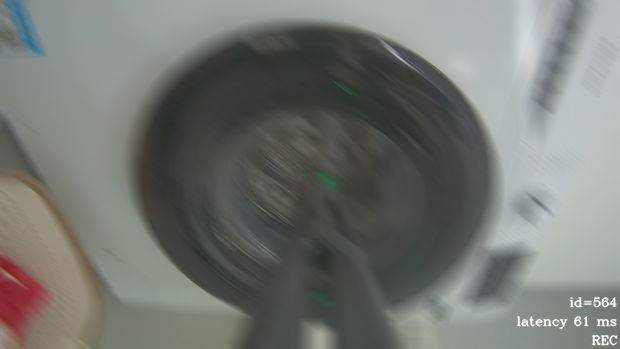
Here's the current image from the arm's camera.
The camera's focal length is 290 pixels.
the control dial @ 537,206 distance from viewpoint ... 43.3 centimeters
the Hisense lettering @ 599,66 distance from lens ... 33.6 centimeters
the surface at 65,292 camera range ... 45.0 centimeters
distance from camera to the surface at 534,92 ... 35.6 centimeters
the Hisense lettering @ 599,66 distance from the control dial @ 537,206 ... 21.1 centimeters
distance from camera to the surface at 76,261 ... 42.8 centimeters
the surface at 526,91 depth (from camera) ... 35.5 centimeters
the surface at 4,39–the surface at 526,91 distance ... 68.9 centimeters
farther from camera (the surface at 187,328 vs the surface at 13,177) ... the surface at 187,328
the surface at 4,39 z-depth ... 38.3 centimeters
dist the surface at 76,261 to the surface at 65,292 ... 7.0 centimeters
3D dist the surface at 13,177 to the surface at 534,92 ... 64.9 centimeters
